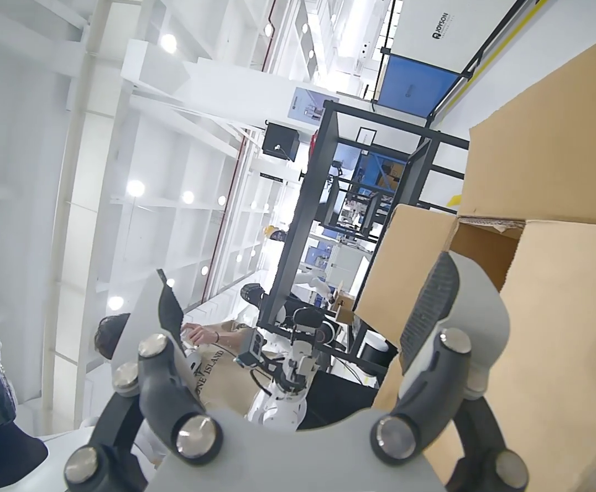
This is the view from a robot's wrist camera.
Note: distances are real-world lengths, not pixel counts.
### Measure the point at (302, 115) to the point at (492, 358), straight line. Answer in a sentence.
The distance separating the point at (302, 115) and the point at (492, 358) is roughly 4165 millimeters.

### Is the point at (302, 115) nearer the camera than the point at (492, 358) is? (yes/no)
no

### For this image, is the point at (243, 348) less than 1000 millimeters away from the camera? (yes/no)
yes

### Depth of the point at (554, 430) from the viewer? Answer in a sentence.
Along the camera's viewing axis, the point at (554, 430) is 130 millimeters out.

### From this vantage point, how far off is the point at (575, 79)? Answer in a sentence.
In this image, the depth of the point at (575, 79) is roughly 157 millimeters.

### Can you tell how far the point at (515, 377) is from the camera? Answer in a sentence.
Seen from the camera, the point at (515, 377) lies at a depth of 169 millimeters.

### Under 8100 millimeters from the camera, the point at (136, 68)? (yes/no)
yes

